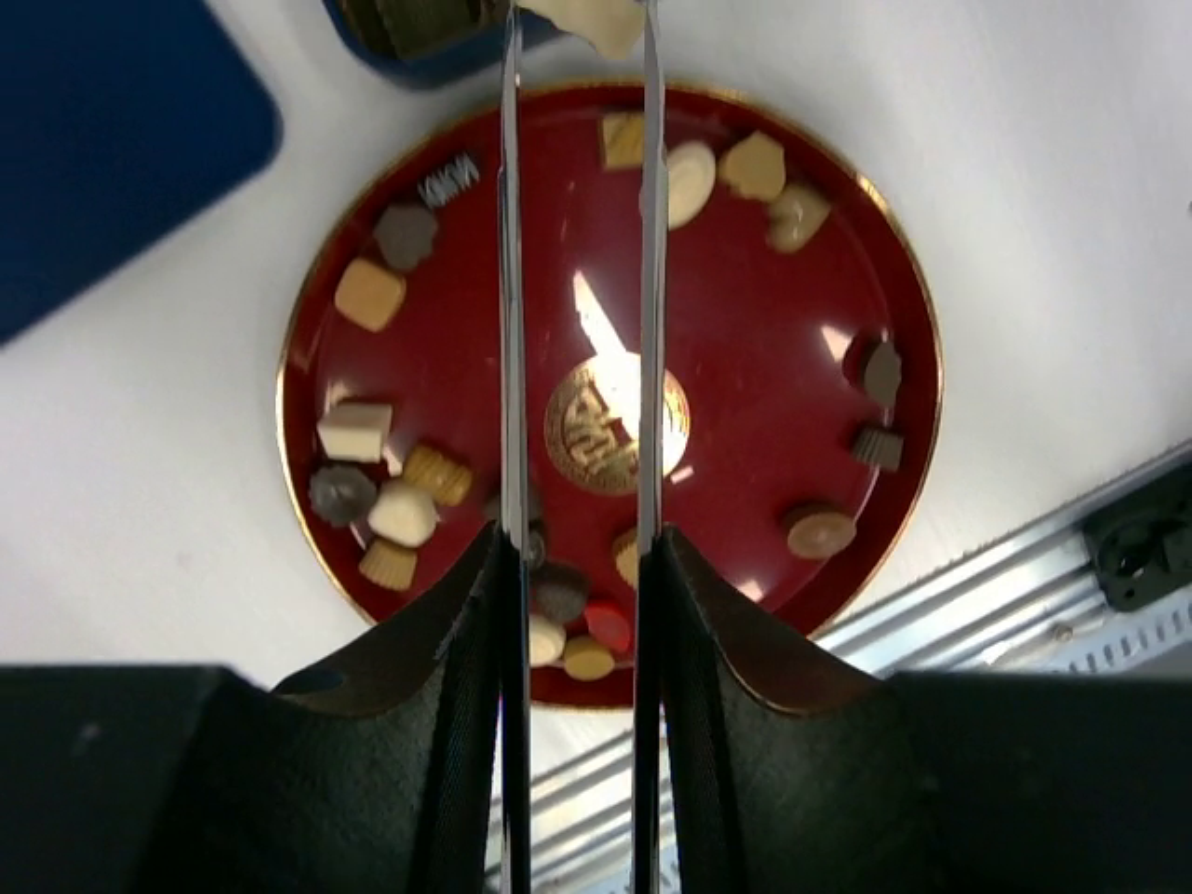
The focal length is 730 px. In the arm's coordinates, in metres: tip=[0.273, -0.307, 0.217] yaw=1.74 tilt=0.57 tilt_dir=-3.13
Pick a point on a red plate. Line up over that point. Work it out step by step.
Red plate: pixel (772, 330)
Spot straight below the gripper: (542, 355)
Gap right in the image ≈ 0.108 m
Gap up in the image ≈ 0.010 m
Image right, in the arm's axes = (cos(yaw), sin(yaw)) = (cos(1.74), sin(1.74)) = (-0.168, 0.986)
Image up, in the arm's axes = (-sin(yaw), cos(yaw)) = (-0.986, -0.168)
Move = gap right × image right + gap up × image up = 0.108 × (-0.168, 0.986) + 0.010 × (-0.986, -0.168) = (-0.028, 0.105) m
Goal = tip + move = (0.273, -0.307) + (-0.028, 0.105) = (0.245, -0.202) m
Distance to move = √((-0.028)² + 0.105²) = 0.109 m
Lined up before the move (within 0.02 m)? 0.109 ≥ 0.02, so no
